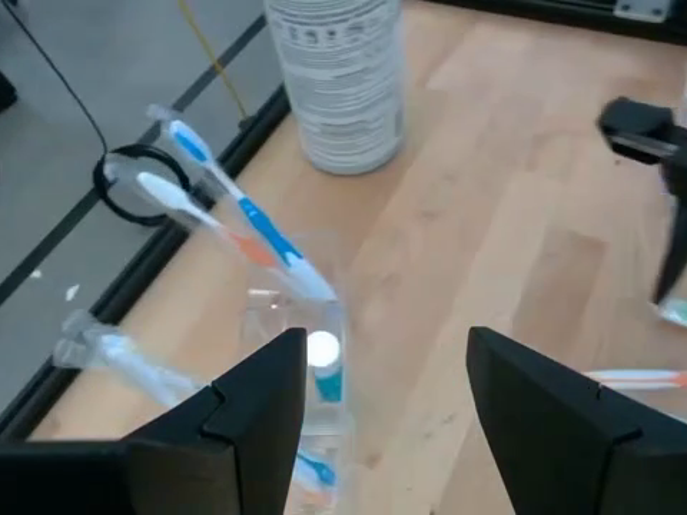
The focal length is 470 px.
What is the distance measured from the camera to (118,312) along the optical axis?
0.406 metres

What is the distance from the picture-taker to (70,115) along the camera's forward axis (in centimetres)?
195.6

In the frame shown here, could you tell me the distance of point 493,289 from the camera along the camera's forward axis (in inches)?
14.96

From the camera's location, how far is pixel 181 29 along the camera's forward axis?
7.138ft

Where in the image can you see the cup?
[314, 375]

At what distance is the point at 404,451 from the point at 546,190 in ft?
0.859

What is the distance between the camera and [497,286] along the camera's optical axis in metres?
0.381

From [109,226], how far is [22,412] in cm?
138.1

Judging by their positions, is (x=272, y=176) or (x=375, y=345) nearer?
(x=375, y=345)

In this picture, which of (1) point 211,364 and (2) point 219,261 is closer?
(1) point 211,364

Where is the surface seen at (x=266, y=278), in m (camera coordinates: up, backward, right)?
(-0.019, -0.414, -0.068)

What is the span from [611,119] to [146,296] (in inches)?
15.25

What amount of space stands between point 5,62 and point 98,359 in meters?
2.714

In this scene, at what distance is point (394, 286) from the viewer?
1.291ft

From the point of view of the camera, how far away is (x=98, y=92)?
200.7 centimetres

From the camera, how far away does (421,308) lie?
1.247ft

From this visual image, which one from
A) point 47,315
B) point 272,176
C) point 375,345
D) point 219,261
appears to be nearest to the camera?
point 375,345

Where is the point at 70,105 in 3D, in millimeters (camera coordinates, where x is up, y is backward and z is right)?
(660, -1991, -1181)
